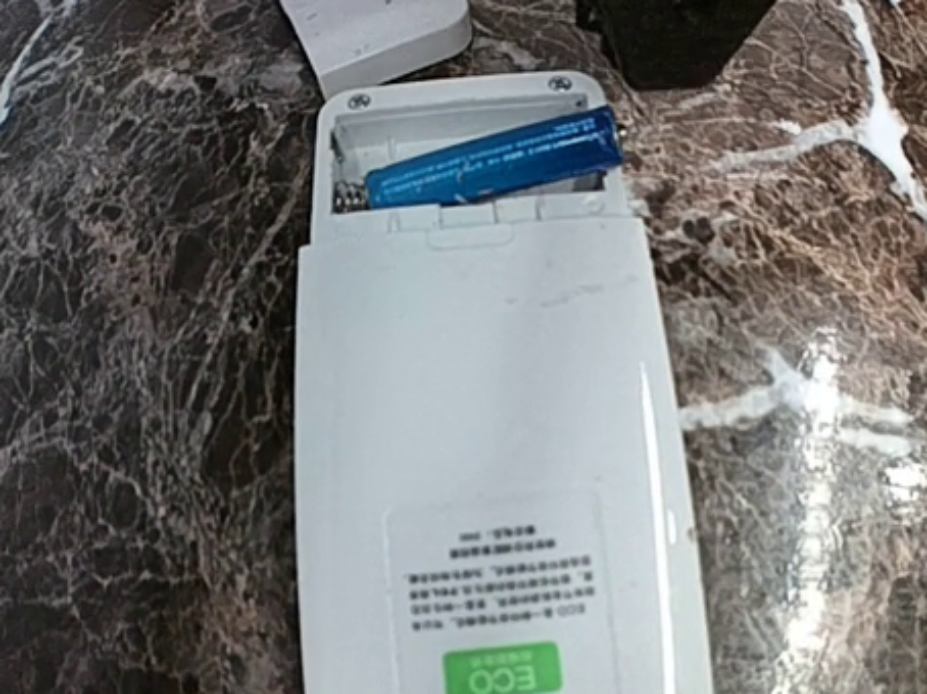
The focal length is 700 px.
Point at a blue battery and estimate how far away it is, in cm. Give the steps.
Position in the image: (568, 147)
Endpoints: (369, 196), (615, 136)
Apparent size = sqrt((615 - 369)^2 + (196 - 136)^2) = 253 px
Real size: about 4.1 cm
Depth = focal length * real size / apparent size = 700 * 4.1 / 253 = 11.3 cm
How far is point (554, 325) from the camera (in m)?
0.099
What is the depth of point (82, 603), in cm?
10.4
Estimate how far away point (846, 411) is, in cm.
11.3
